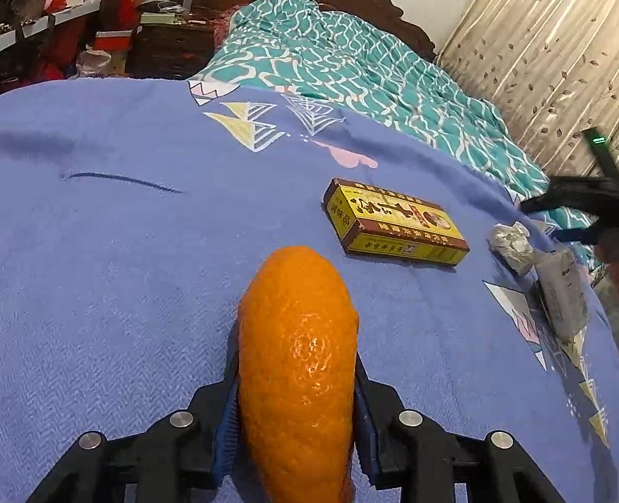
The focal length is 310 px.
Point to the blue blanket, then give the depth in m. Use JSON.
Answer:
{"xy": [102, 271], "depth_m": 0.129}

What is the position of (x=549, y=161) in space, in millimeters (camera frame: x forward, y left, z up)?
(1209, -1230, 503)

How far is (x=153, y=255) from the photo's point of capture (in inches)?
5.82

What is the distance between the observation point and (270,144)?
0.287m

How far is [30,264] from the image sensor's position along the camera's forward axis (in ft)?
0.365

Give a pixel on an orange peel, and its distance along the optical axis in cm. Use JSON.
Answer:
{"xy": [300, 382], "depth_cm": 7.9}

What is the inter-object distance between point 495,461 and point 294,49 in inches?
40.47

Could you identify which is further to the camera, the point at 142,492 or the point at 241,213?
the point at 241,213

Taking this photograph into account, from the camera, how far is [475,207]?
0.408 metres

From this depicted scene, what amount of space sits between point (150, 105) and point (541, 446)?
0.475 meters

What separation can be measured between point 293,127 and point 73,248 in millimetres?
280

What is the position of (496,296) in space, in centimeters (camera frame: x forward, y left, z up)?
(26.5, -18.4, -3.9)

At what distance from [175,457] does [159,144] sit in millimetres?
234

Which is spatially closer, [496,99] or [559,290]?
[559,290]

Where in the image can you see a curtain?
(584, 47)

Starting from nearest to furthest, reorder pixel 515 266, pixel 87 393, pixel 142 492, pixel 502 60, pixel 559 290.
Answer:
pixel 142 492 < pixel 87 393 < pixel 559 290 < pixel 515 266 < pixel 502 60

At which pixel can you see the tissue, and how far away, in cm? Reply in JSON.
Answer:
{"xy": [510, 245], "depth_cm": 32.4}

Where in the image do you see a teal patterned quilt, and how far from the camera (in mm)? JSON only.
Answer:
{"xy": [355, 68], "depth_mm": 999}

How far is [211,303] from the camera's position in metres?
0.143

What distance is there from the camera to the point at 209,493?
84 mm

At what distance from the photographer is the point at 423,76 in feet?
5.330

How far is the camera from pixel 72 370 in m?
0.092
